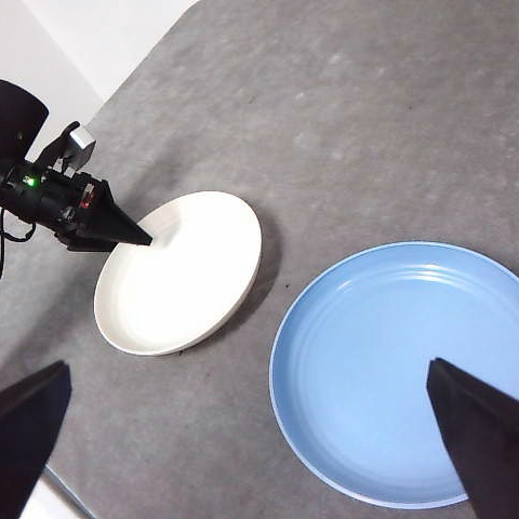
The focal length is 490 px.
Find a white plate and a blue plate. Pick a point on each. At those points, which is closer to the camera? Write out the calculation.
White plate: at (169, 292), depth ≈ 50.9 cm
Blue plate: at (399, 305), depth ≈ 39.1 cm
Comparison: 39.1 < 50.9
Closer to the camera: blue plate
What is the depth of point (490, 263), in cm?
36.0
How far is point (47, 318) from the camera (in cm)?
59.2
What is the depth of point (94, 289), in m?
0.584
